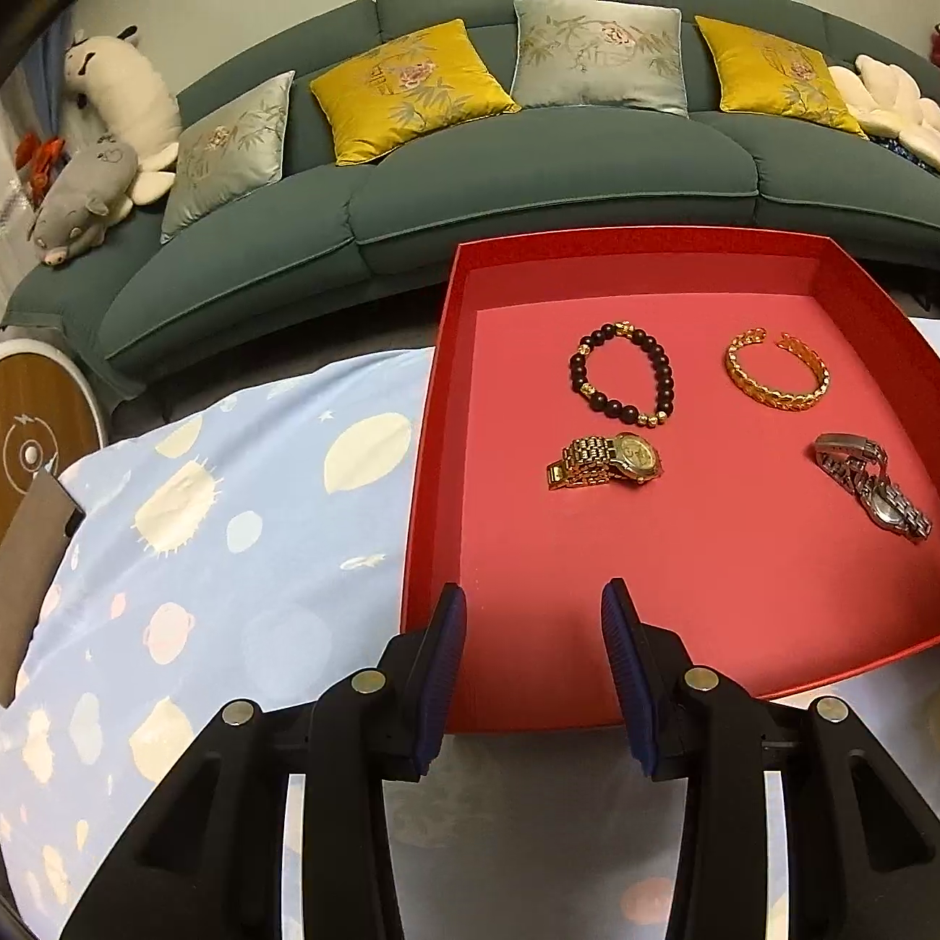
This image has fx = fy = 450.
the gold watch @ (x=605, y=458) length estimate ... 46 mm
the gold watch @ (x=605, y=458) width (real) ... 19 mm
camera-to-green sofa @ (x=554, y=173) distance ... 576 mm
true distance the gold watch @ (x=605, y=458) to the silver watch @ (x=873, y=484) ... 125 mm
